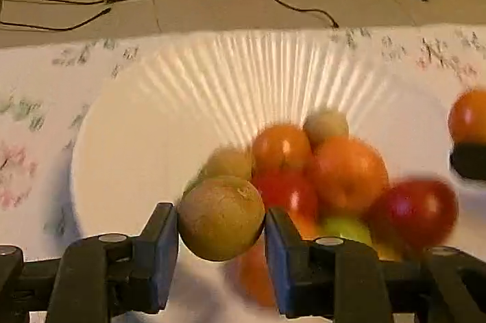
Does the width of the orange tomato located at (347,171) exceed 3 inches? No
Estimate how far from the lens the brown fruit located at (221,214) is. About 14.2 centimetres.
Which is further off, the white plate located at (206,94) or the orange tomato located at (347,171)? The white plate sits farther back.
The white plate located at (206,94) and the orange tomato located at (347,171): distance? Around 8.9 centimetres.
